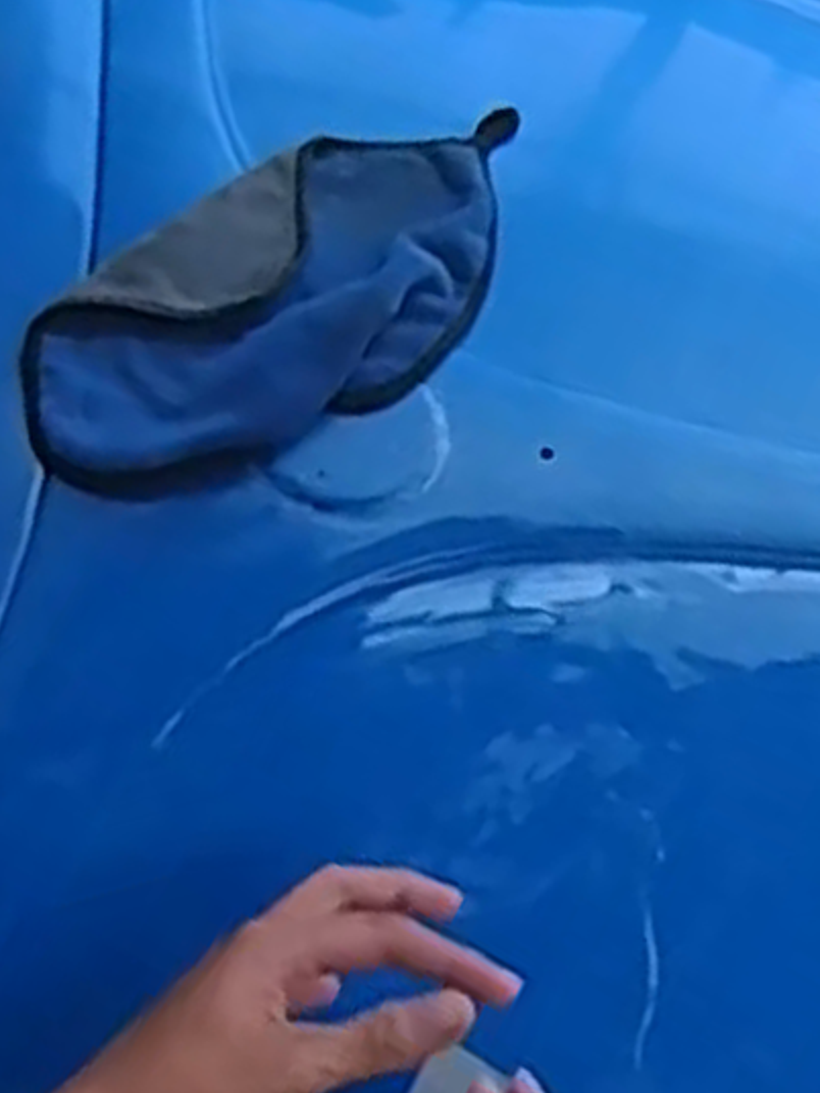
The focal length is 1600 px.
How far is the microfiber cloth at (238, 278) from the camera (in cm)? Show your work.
Edges: (26, 421), (498, 206)
True size ~ 26.3 cm
Size in the image = sqrt((498 - 26)**2 + (421 - 206)**2) = 519 px
Distance = focal length * true size / size in the image = 1600 * 26.3 / 519 = 81.1 cm
